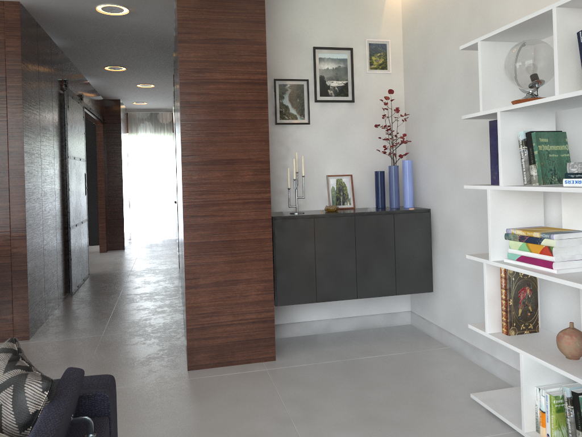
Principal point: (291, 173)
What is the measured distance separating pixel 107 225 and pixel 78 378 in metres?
7.35

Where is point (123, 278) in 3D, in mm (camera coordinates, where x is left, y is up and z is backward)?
(2019, -1260, -6036)

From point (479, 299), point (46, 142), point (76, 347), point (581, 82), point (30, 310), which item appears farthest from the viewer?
point (46, 142)

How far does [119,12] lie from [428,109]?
258 centimetres

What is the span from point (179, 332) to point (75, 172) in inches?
102

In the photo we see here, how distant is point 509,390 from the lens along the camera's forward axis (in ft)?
8.58

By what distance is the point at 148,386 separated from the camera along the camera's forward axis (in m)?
2.87

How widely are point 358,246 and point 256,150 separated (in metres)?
0.95

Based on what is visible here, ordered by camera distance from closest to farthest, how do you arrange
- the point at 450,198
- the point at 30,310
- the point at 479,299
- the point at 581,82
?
the point at 581,82 → the point at 479,299 → the point at 450,198 → the point at 30,310

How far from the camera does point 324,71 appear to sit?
3.76 meters

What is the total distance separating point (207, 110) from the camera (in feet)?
10.2

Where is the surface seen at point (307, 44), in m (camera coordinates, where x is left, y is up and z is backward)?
(-0.12, 0.96, -3.73)

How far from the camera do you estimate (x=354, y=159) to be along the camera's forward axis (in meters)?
3.81

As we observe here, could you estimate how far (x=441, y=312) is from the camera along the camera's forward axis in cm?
345

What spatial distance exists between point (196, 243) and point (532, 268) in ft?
6.14

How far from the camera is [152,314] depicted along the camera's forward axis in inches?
172

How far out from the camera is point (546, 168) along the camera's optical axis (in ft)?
7.20

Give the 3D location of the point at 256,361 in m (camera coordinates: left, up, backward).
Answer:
(0.22, -1.18, -3.18)

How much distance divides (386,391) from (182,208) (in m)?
1.65

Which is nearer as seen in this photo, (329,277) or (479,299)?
(479,299)

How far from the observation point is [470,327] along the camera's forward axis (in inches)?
101

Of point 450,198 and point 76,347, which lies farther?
point 76,347
